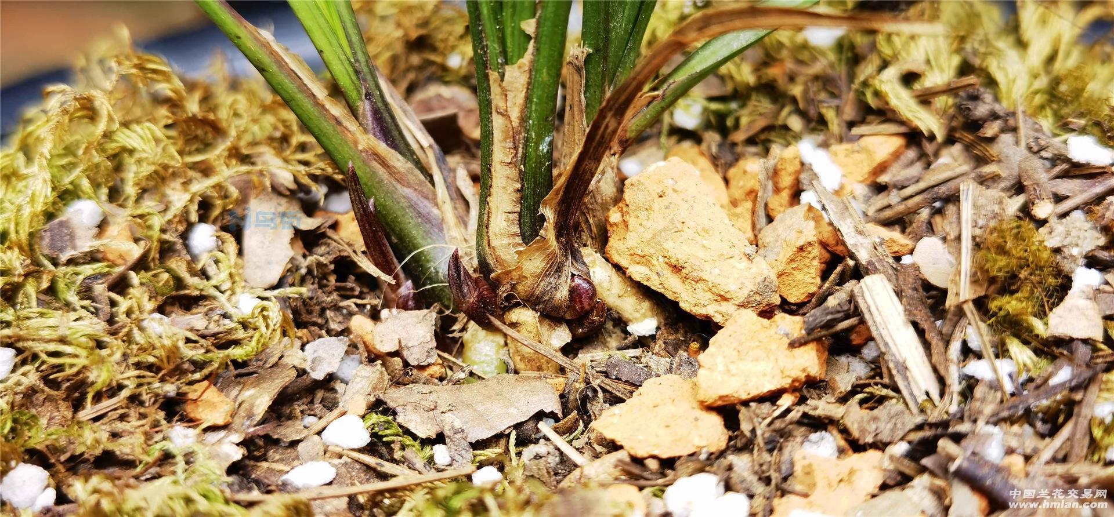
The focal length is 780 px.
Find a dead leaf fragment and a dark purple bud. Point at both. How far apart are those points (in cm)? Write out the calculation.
Dead leaf fragment: pixel (471, 404), depth ≈ 10.3 cm
Dark purple bud: pixel (471, 292), depth ≈ 10.8 cm
Offset in the image plane ≈ 1.4 cm
Depth offset = 10.8 - 10.3 = 0.5 cm
Straight-line distance = sqrt(offset in the image plane^2 + depth offset^2) = sqrt(1.4^2 + 0.5^2) = 1.5 cm
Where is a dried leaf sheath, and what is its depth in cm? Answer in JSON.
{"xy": [610, 137], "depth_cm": 9.3}
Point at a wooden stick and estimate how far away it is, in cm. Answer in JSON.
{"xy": [362, 488], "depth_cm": 9.1}
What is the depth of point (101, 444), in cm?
9.4
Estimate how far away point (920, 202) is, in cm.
11.1
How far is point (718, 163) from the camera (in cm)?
12.9
